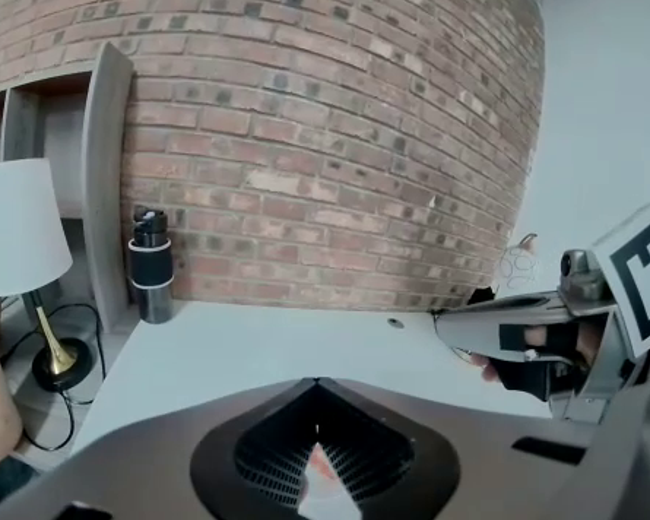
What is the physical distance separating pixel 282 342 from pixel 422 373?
1.161 feet

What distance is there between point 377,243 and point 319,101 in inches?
15.84

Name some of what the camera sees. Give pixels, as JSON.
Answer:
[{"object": "shrimp", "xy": [314, 460]}]

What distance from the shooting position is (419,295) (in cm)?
77.1

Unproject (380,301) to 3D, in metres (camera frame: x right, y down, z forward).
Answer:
(0.188, 0.139, 0.725)

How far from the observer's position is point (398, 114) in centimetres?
51.5

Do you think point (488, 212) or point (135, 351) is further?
point (488, 212)

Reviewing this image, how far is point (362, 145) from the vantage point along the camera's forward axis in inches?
20.57

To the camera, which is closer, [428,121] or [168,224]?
[168,224]

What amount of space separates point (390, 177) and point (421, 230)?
0.660 feet

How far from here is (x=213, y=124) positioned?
412mm

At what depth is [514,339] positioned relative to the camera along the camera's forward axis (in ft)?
0.381

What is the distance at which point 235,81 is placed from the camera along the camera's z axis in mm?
389

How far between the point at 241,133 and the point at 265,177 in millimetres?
112

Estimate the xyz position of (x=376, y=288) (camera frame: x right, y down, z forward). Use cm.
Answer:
(16.5, 9.1, 69.7)

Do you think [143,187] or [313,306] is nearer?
[143,187]

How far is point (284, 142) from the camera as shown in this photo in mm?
471

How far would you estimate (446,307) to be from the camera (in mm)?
848
